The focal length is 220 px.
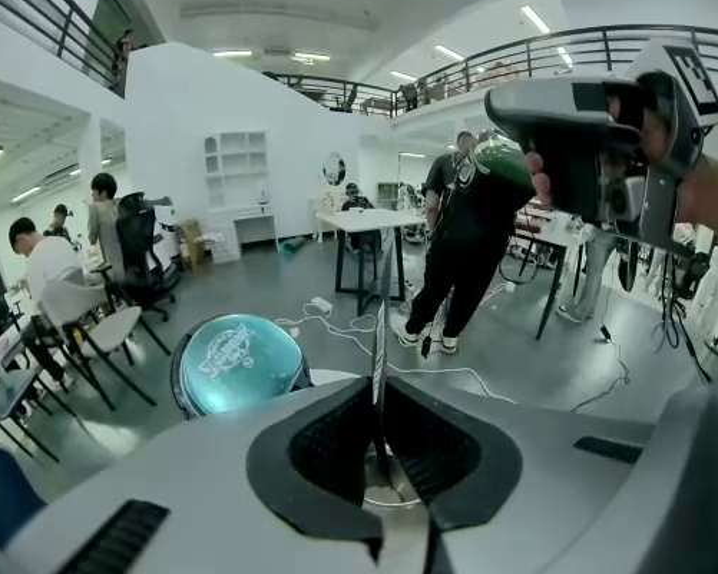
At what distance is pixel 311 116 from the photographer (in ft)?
11.420

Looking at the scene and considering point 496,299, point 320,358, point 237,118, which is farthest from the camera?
point 237,118

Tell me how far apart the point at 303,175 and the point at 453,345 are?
399.7 centimetres

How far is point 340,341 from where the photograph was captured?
1.695 meters

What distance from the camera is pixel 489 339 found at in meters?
1.560

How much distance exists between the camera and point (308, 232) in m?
4.429

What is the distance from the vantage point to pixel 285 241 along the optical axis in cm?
392.5

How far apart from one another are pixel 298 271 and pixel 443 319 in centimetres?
204.2

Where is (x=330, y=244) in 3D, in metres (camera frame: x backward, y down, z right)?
(-4.093, -0.822, -0.555)

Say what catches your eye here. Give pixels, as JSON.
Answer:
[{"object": "thin strand", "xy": [377, 338]}]

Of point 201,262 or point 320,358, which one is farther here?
point 201,262

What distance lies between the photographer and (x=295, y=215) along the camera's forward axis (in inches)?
163.59

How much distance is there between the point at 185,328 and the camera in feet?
6.193

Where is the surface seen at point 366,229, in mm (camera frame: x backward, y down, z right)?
(-1397, -379, 45)

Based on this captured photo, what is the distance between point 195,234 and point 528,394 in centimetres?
465.6

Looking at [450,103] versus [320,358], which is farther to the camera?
[450,103]

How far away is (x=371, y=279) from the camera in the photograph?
2637 mm

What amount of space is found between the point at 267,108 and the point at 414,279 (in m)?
3.962
